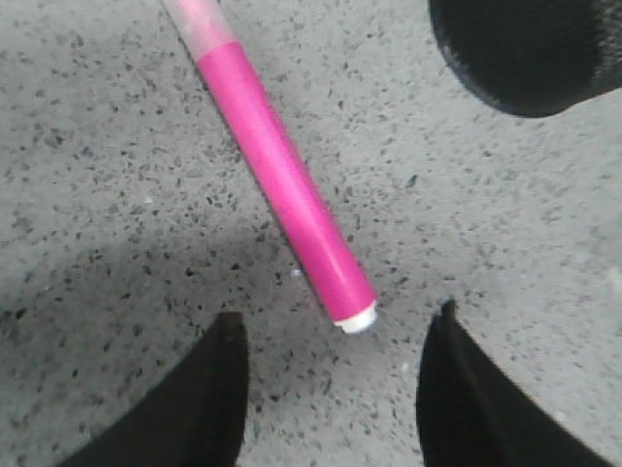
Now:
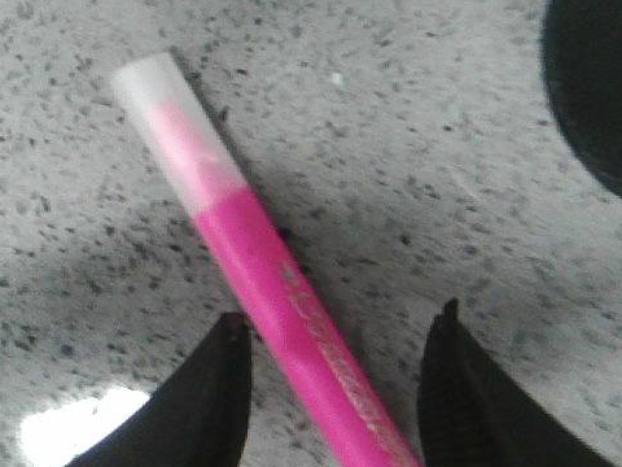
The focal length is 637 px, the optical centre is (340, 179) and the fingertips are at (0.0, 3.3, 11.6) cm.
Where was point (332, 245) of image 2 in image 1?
[291, 101]
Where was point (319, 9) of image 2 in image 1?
out of view
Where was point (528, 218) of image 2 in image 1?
[419, 101]
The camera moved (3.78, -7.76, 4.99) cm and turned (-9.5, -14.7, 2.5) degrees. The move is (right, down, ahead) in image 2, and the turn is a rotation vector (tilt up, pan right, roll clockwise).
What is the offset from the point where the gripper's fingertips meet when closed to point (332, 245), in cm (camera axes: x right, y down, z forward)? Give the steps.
In image 1: (291, 101)
Lens distortion: small
Without the rotation = (291, 101) rotated by (9.5, 14.7, -2.5) degrees = (451, -13)
Shift in y = -13 − 245 = -258 px
Pixels from centre = -13 − 179 = -192 px
Depth = (focal length × move down − pixels from centre × move ahead) / shift = (637 × (-7.76) − (-192) × 4.99) / (-258) = (-4943.12 − (-958.08)) / (-258) = -3985.04 / (-258) = 15.4 cm
Right of the camera = (x − centre x) × depth / focal length = (332 − 340) × 15.4 / 637 = -0.2 cm
Down from the camera = (y − centre y) × depth / focal length = (245 − 179) × 15.4 / 637 = 1.6 cm
Offset = (right, down, depth) − fingertips = (-0.2, 1.6, 15.4) − (0.0, 3.3, 11.6) = (-0.2, -1.7, 3.8) cm
Between the fingers? no
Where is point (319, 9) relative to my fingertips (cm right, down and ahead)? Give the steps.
In image 1: out of view, so can't triangulate
Depth ≈ 15.7 cm
Right of the camera = (x − centre x) × depth / focal length = (319 − 340) × 15.7 / 637 = -0.5 cm
Down from the camera = (y − centre y) × depth / focal length = (9 − 179) × 15.7 / 637 = -4.2 cm
Offset = (right, down, depth) − fingertips = (-0.5, -4.2, 15.7) − (0.0, 3.3, 11.6) = (-0.5, -7.5, 4.1) cm
Between the fingers? no
